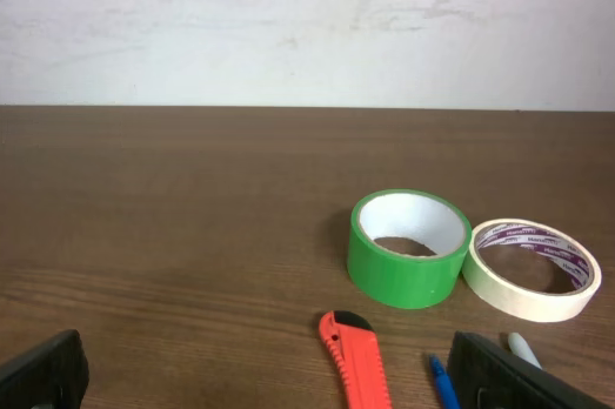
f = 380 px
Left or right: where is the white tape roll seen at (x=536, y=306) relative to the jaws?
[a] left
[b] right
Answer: b
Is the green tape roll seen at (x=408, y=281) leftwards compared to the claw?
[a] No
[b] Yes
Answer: a
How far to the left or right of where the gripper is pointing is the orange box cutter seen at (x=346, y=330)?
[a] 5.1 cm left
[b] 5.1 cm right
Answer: b
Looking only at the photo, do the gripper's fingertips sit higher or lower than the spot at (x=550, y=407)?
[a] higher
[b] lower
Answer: a
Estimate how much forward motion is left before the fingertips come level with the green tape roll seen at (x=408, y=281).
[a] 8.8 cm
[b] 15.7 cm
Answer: b
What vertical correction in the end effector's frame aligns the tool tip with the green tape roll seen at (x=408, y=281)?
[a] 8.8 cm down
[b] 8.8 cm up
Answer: a
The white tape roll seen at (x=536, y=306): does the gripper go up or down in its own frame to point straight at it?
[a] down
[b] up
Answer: a
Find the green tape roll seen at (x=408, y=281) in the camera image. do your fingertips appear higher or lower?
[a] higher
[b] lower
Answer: b
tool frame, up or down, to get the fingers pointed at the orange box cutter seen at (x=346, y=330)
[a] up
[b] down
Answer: b
